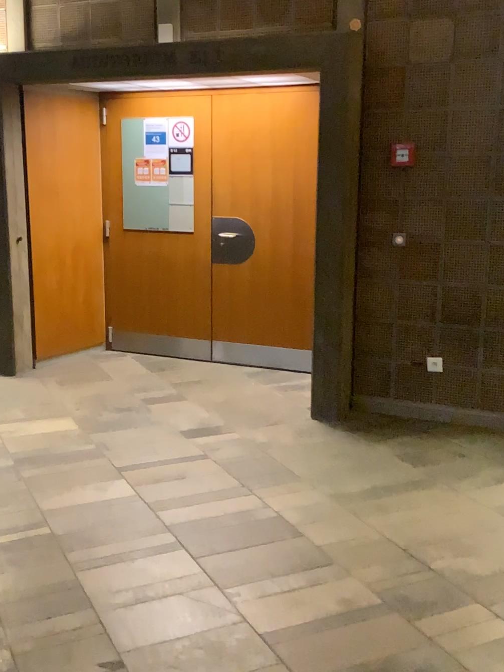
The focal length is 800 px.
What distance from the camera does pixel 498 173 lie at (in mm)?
4553

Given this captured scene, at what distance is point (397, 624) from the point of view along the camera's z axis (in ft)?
8.96

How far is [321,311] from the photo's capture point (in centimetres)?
484

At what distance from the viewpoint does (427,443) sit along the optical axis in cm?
450

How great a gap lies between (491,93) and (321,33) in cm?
104

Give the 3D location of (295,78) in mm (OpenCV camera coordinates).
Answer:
(258, -1512, 4657)

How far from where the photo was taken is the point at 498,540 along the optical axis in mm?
3335

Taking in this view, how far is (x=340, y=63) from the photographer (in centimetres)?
464

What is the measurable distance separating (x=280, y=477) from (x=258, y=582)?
1.02 metres

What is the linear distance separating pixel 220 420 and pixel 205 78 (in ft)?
6.71

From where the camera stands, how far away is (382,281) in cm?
491

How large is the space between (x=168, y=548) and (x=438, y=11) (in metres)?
3.28

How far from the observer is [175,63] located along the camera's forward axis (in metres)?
4.76

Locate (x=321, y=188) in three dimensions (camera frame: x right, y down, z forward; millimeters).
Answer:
(419, -886, 4764)

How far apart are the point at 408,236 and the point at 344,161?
23.3 inches

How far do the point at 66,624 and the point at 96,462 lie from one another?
146 centimetres

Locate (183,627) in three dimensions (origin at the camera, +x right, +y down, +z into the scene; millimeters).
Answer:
(-228, 962, 2660)

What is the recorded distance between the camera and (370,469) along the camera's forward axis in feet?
13.4
